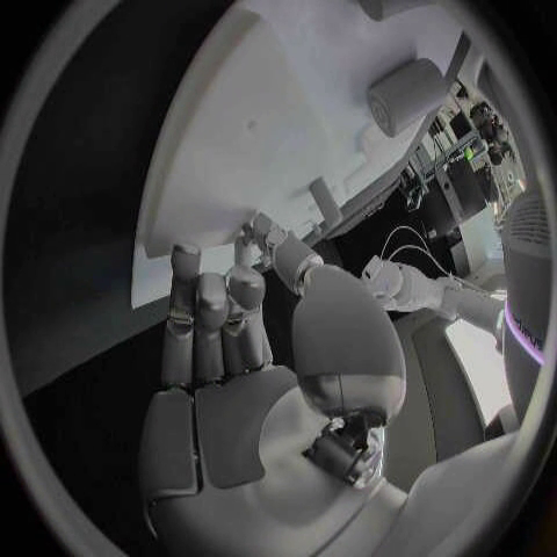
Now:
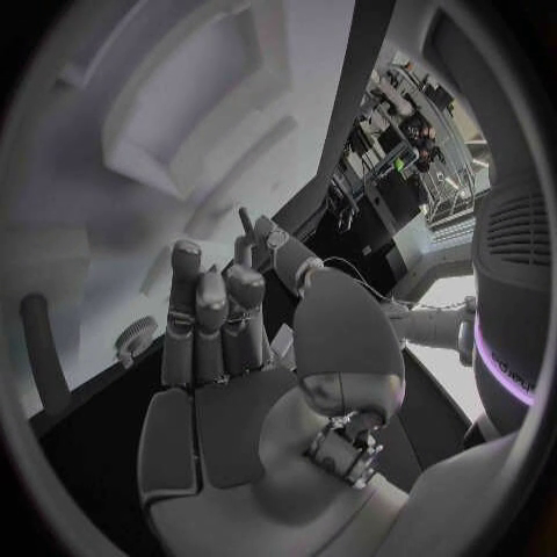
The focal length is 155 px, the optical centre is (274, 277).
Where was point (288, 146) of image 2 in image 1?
[396, 145]
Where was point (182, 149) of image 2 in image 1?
[369, 143]
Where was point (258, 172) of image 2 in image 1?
[382, 156]
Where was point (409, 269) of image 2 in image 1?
[472, 271]
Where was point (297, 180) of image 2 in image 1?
[392, 161]
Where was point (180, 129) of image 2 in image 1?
[373, 136]
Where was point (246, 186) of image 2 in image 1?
[375, 161]
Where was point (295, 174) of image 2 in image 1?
[392, 157]
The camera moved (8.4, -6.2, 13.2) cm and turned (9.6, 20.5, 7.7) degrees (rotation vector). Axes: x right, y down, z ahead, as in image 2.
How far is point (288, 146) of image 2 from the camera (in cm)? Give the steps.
Match in image 1: (396, 145)
Lens distortion: too large to triangulate
Estimated depth ≈ 11.3 cm
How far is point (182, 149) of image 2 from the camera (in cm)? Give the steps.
Match in image 1: (369, 143)
Lens distortion: too large to triangulate
Estimated depth ≈ 5.9 cm
